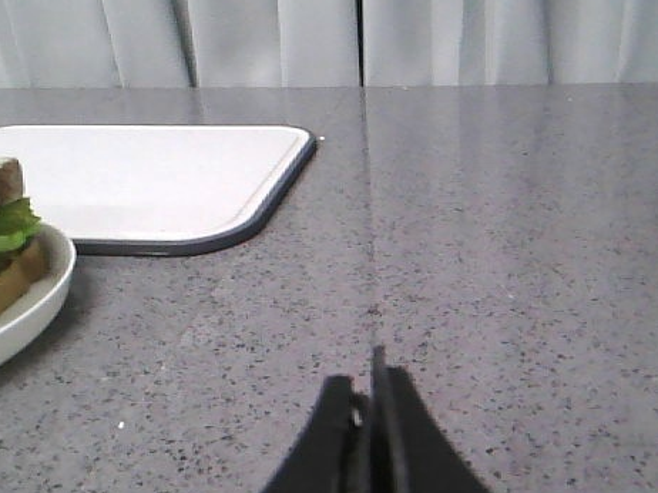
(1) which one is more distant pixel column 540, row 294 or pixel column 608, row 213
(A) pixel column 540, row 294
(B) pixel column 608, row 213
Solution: B
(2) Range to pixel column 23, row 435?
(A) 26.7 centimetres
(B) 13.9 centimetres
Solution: A
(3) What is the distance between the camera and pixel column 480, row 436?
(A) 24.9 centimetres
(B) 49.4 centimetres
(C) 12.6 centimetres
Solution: A
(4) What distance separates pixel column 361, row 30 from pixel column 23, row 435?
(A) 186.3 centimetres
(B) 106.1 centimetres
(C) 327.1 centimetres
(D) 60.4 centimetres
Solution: D
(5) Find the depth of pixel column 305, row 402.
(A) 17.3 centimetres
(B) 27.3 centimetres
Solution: B
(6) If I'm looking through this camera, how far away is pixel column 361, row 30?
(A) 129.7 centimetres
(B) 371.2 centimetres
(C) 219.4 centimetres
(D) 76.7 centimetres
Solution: D
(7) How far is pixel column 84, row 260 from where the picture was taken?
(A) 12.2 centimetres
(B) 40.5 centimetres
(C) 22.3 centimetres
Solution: B
